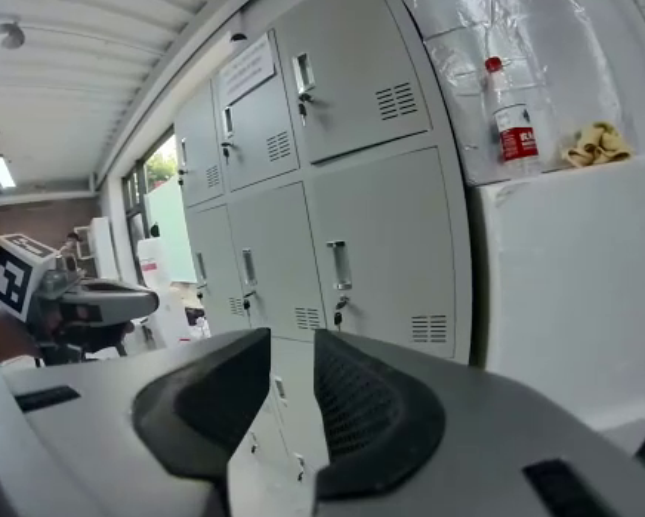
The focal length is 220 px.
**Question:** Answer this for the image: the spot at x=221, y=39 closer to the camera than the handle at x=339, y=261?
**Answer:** no

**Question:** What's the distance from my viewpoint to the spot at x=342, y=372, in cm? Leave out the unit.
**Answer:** 9.8

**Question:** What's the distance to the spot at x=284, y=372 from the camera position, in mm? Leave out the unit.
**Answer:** 699

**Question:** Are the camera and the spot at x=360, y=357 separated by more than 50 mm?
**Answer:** yes

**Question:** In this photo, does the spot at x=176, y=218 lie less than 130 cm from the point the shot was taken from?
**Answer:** no

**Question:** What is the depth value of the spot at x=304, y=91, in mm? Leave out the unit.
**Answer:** 418

